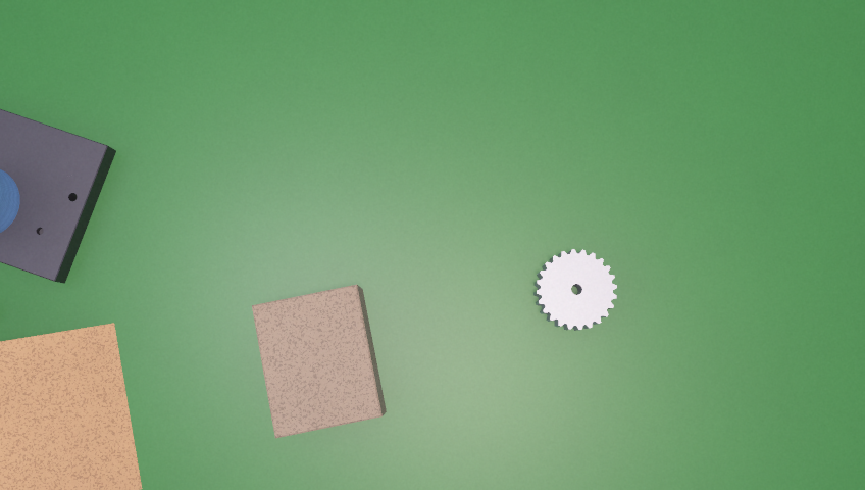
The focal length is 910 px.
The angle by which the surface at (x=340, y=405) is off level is 0°.
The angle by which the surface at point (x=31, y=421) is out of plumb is 63°.
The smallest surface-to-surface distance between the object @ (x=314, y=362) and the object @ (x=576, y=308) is 9.3 centimeters.
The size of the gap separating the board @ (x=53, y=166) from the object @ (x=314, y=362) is 11.2 centimeters.
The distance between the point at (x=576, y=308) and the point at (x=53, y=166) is 30.0 centimeters.
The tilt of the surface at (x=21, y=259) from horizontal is 0°.
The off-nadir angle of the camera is 7°.
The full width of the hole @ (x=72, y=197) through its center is 0.5 centimeters.
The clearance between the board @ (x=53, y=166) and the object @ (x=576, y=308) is 25.1 centimeters.
